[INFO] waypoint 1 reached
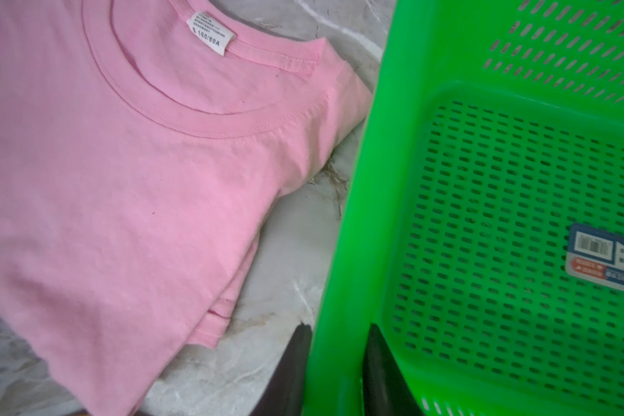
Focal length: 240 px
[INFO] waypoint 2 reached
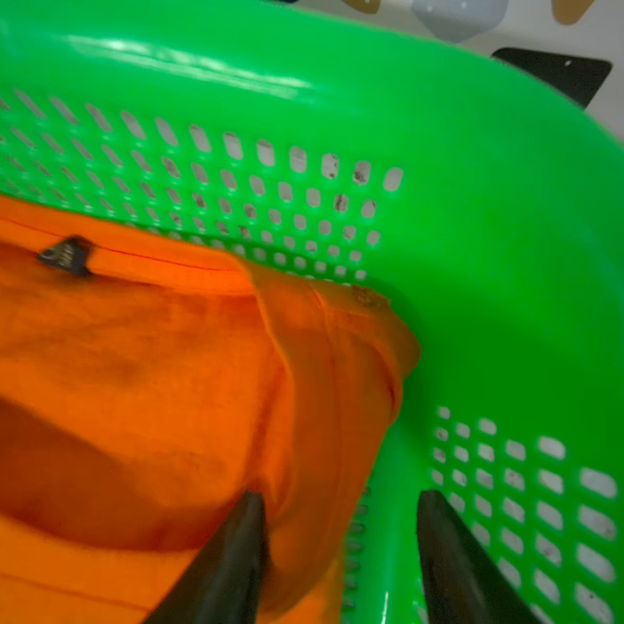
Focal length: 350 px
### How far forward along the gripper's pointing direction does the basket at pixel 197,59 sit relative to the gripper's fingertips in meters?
0.019 m.

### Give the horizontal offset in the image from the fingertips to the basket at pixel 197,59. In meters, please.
0.029 m left.

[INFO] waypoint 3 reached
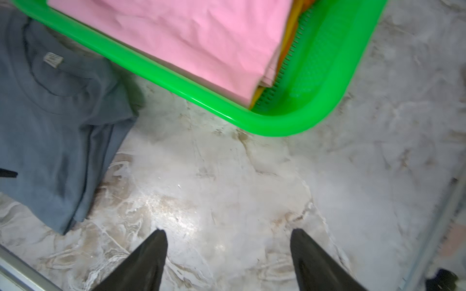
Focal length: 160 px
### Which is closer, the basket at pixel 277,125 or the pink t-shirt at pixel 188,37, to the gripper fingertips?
It would be the basket.

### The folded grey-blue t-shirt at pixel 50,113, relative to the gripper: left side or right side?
Hmm, left.

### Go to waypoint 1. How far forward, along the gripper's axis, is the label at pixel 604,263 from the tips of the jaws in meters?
0.070 m or so.

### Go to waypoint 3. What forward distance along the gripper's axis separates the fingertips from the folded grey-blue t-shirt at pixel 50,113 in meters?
0.174 m from the fingertips.

